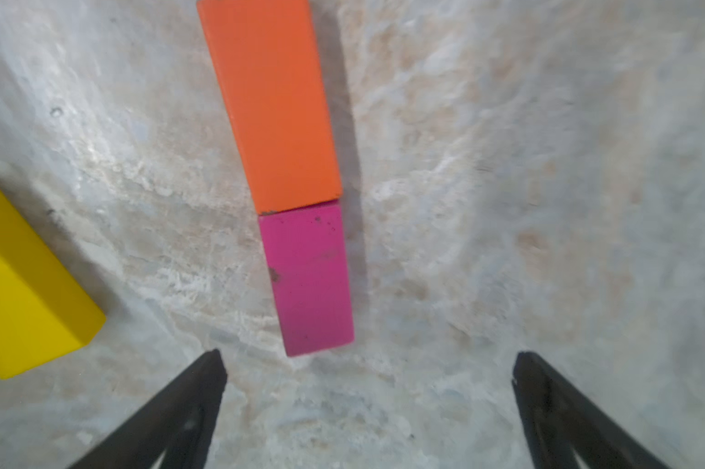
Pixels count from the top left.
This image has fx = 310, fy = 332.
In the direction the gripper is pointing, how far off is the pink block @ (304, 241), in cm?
About 3.2 centimetres.

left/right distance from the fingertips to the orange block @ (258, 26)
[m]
0.035 metres left.

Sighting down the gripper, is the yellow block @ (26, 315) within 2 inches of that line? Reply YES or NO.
NO.

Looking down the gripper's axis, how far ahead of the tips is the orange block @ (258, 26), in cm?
About 3.7 centimetres.

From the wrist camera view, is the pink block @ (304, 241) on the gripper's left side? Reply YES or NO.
YES.

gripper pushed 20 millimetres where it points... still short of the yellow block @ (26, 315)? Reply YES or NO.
NO.

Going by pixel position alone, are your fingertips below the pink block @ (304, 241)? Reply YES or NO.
YES.

